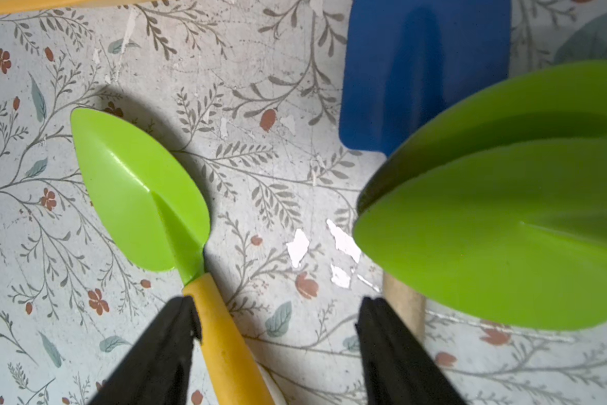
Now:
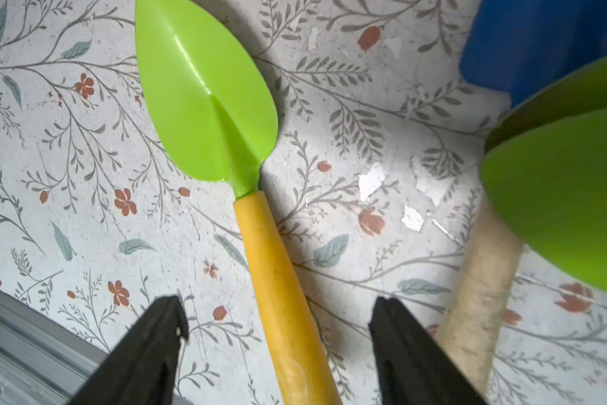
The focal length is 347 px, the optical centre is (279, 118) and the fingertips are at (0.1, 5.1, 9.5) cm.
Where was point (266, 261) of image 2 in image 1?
[214, 343]
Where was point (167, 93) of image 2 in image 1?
[111, 197]
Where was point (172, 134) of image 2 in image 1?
[123, 233]
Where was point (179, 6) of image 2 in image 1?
[107, 123]
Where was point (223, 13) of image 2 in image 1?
[148, 117]
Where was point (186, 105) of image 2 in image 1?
[130, 204]
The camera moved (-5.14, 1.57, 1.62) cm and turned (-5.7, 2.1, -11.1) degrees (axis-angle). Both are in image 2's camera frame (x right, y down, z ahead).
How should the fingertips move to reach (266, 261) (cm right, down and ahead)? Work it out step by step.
In image 1: (214, 343)
Lens distortion: small
Without the rotation = (214, 343) rotated by (5.7, -2.1, 11.1) degrees = (168, 282)
Parallax in x = 168 − 266 = -98 px
Pixels from centre = 168 − 279 = -111 px
Depth = (focal length × move right − pixels from centre × move ahead) / parallax = (347 × (-5.14) − (-111) × 1.62) / (-98) = (-1783.58 − (-179.82)) / (-98) = -1603.76 / (-98) = 16.4 cm
Right of the camera ≈ -0.6 cm
Down from the camera ≈ 6.3 cm
Offset = (right, down, depth) − fingertips = (-0.6, 6.3, 16.4) − (0.1, 5.1, 9.5) = (-0.7, 1.2, 6.9) cm
Between the fingers? no
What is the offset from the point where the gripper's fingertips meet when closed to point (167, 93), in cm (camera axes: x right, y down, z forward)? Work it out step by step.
In image 1: (111, 197)
Lens distortion: small
Without the rotation = (111, 197) rotated by (5.7, -2.1, 11.1) degrees = (88, 128)
Parallax in x = 88 − 167 = -79 px
Pixels from centre = 88 − 279 = -191 px
Depth = (focal length × move right − pixels from centre × move ahead) / parallax = (347 × (-5.14) − (-191) × 1.62) / (-79) = (-1783.58 − (-309.42)) / (-79) = -1474.16 / (-79) = 18.7 cm
Right of the camera = (x − centre x) × depth / focal length = (167 − 279) × 18.7 / 347 = -6.0 cm
Down from the camera = (y − centre y) × depth / focal length = (93 − 118) × 18.7 / 347 = -1.3 cm
Offset = (right, down, depth) − fingertips = (-6.0, -1.3, 18.7) − (0.1, 5.1, 9.5) = (-6.1, -6.4, 9.2) cm
Between the fingers? no
